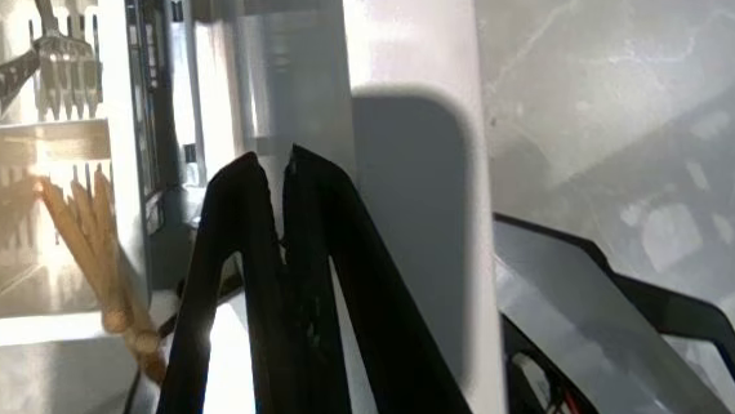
1. Farther one, pixel (593, 274) or pixel (566, 169)?
Pixel (566, 169).
2. For this photo, is pixel (733, 381) or pixel (695, 107) closer to the camera?
Pixel (733, 381).
3. From where this photo was taken, how far away is pixel (650, 9), in mm?
~936 mm.
4. What's the depth to pixel (717, 4), in mm?
~949 mm.
5. I'd like the distance from the camera to pixel (645, 147). Report lengths in mm.
~944 mm.
6. Estimate the distance that separates pixel (593, 274) and pixel (566, 169). Report lengths in mm.
~265 mm.
